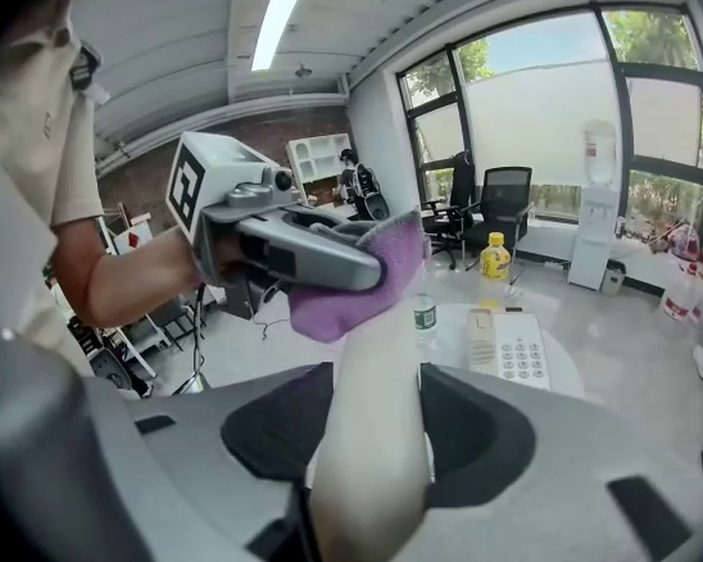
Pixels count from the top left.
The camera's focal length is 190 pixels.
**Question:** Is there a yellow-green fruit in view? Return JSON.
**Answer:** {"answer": false}

**Question:** Next: pixel (372, 96) or the cloth, which is closer to the camera? Return JSON.
**Answer:** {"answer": "cloth"}

**Question:** How much extra depth does the yellow bottle located at (495, 257) have over pixel (336, 298)? [centimeters] Return JSON.
**Answer:** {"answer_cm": 20}

**Question:** What's the range from the camera to pixel (380, 172)? [centimeters] Return JSON.
**Answer:** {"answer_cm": 299}

